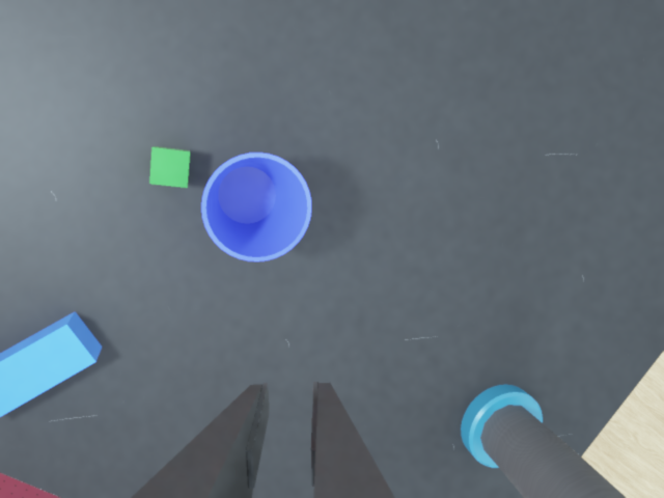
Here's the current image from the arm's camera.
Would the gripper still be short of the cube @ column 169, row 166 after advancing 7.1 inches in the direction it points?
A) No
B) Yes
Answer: B
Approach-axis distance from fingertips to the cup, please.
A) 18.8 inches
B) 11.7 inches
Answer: B
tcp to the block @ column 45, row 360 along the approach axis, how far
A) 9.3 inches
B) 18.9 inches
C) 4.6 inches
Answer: A
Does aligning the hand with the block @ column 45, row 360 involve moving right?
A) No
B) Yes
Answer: A
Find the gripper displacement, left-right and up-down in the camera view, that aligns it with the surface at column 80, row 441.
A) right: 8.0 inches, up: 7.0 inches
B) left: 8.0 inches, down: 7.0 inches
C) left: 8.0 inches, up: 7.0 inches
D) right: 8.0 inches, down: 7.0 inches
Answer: B
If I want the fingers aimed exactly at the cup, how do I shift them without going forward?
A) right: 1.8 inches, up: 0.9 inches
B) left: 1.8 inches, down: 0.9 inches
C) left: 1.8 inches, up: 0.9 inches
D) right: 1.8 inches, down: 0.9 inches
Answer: C
